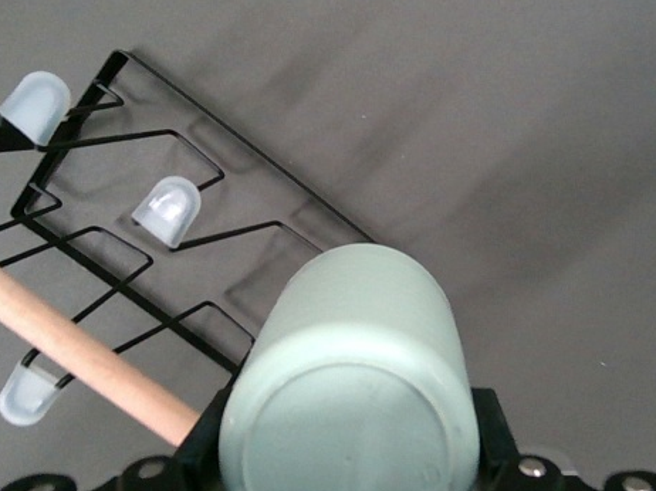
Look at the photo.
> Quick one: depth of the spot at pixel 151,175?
The spot at pixel 151,175 sits about 0.369 meters away.
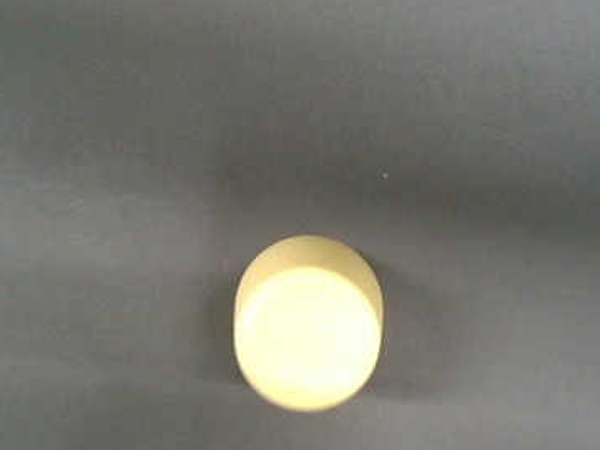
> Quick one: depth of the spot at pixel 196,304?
The spot at pixel 196,304 sits about 0.337 meters away.
